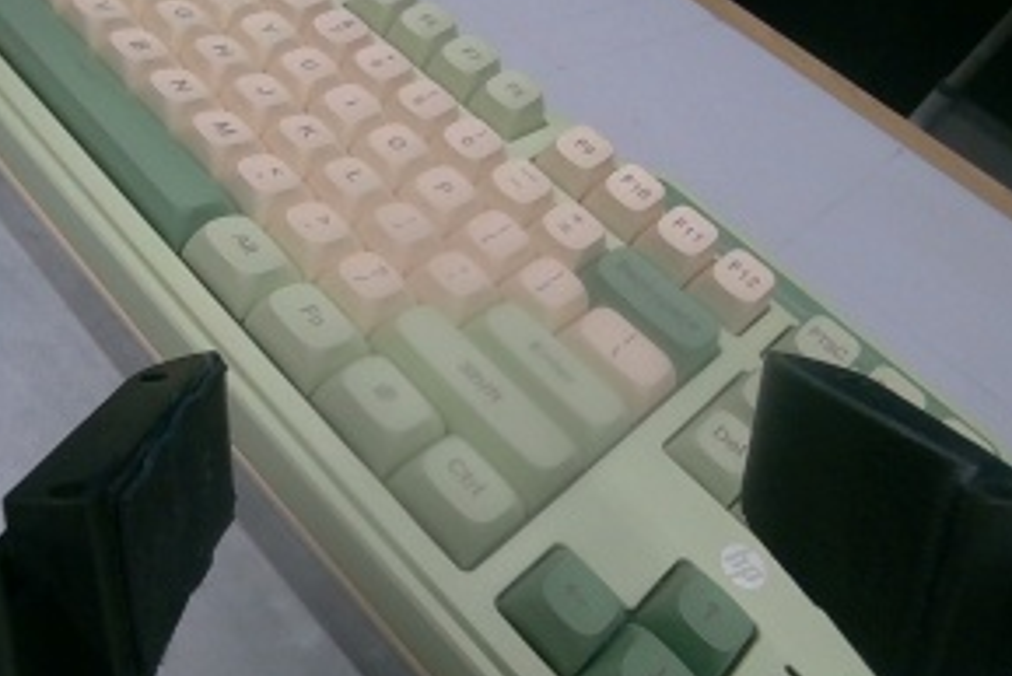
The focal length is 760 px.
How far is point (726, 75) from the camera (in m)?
0.37
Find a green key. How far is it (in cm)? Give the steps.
Pixel: (562, 611)
Endpoints: (526, 573), (600, 647)
Span in the image = sqrt((600 - 526)^2 + (647 - 573)^2) = 105 px
Actual span ≈ 1.8 cm
Distance from the camera = focal length * actual span / span in the image = 760 * 1.8 / 105 = 13.0 cm
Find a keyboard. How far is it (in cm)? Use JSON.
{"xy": [495, 316], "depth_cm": 17.3}
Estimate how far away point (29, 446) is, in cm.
15.4
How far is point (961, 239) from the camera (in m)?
0.34
